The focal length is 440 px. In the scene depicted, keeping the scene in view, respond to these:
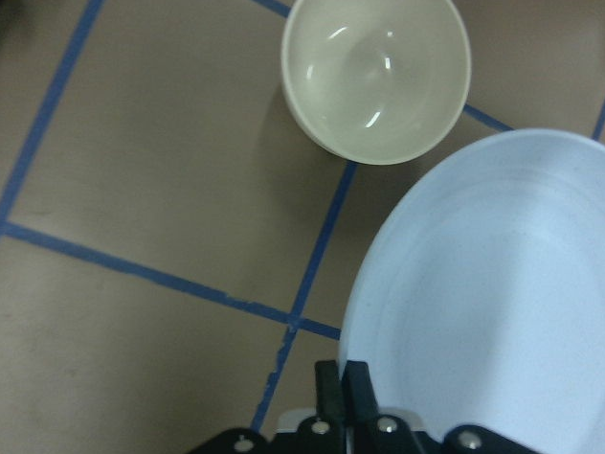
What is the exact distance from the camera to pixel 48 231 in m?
0.33

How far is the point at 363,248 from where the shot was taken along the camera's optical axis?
1.317 ft

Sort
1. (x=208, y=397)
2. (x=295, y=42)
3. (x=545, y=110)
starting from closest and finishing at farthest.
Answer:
(x=295, y=42), (x=208, y=397), (x=545, y=110)

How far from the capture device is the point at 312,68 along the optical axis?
0.37 meters

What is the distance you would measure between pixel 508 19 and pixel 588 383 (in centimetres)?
36.5

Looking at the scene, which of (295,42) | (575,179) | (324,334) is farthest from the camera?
(324,334)

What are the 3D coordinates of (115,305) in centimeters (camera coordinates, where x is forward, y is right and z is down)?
(34.5, -14.5, 6.1)

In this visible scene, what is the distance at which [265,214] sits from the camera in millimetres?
376

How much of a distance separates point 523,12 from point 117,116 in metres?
0.40

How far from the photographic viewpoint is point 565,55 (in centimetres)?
45.6

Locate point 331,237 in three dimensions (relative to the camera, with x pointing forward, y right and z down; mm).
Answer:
(393, 26, 9)

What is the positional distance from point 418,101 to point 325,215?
0.12m

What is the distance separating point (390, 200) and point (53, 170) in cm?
27.7

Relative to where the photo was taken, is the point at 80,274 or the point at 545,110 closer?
the point at 80,274

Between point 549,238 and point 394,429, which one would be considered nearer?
point 394,429

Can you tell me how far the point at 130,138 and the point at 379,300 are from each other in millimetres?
249

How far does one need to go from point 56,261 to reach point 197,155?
13.2 centimetres

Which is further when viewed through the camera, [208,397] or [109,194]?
[208,397]

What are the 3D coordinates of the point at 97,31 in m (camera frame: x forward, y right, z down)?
(0.336, -0.155, -0.148)

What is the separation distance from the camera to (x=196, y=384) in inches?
14.33

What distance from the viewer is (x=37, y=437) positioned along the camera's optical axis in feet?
1.09

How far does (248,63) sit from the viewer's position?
36.8 centimetres

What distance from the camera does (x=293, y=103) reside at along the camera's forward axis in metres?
0.31
